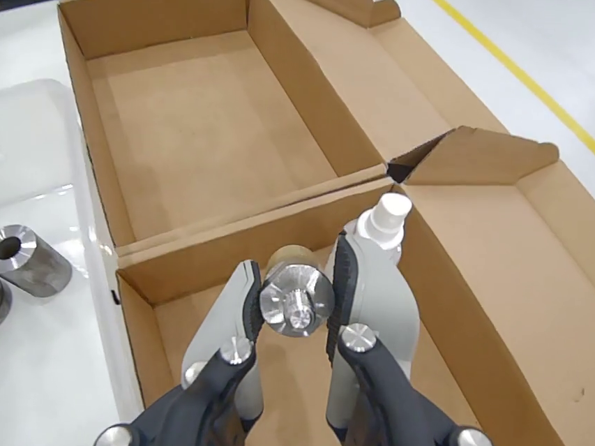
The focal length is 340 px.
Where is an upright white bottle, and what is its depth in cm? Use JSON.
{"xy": [383, 220], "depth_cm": 16.5}
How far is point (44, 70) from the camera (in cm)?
37.2
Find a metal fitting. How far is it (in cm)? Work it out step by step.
Location: (290, 307)
Opposite edges: (296, 261), (296, 337)
Span in pixels = 337 − 261 = 76 px
Real span ≈ 2.6 cm
Distance from the camera = focal length × real span / span in pixels = 340 × 2.6 / 76 = 11.6 cm
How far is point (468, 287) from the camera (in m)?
0.231
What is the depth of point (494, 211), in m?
0.314
